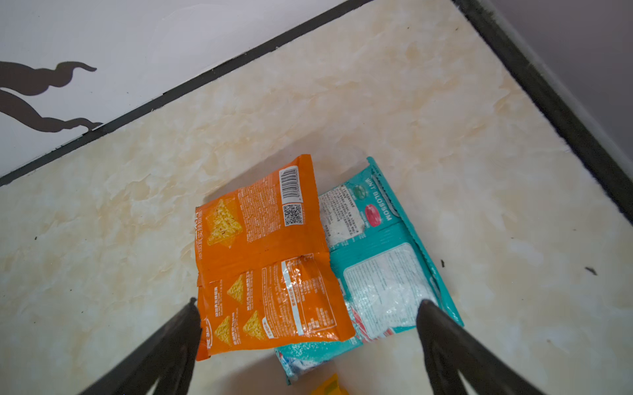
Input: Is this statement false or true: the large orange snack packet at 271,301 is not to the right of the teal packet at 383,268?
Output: True.
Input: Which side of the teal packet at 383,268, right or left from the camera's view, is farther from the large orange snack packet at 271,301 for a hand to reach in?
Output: Right.
